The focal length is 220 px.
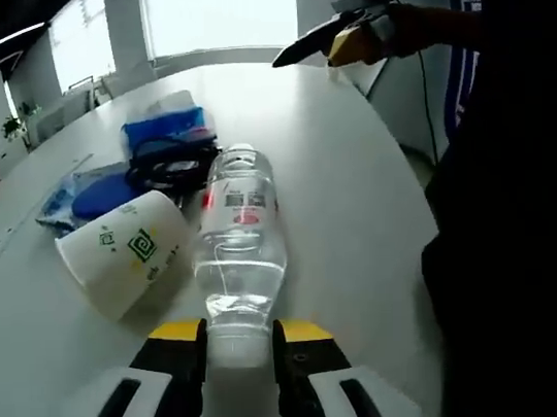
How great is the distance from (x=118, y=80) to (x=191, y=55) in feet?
3.921

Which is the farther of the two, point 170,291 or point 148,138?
point 148,138

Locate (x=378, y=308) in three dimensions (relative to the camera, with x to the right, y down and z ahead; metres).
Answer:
(0.085, 0.081, 0.155)

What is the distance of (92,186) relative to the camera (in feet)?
0.705

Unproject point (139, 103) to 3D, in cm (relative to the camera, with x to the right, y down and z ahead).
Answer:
(-52.7, -42.4, 65.9)

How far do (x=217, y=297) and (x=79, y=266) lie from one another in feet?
0.296

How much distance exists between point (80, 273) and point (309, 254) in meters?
0.182

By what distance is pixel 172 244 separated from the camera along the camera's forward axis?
142 mm

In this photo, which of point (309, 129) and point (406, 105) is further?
point (406, 105)

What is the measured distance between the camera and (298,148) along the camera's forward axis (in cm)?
32.8

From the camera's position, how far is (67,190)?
0.690 feet

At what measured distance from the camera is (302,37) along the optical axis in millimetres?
221

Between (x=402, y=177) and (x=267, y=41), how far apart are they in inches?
82.52

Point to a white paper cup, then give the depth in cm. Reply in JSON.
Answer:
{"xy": [128, 249], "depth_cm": 11.4}

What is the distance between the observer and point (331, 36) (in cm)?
21.6

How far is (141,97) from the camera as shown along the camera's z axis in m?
0.752

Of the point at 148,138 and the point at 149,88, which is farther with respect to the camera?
the point at 149,88

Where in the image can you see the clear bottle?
(236, 239)

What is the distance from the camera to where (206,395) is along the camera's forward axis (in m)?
0.105
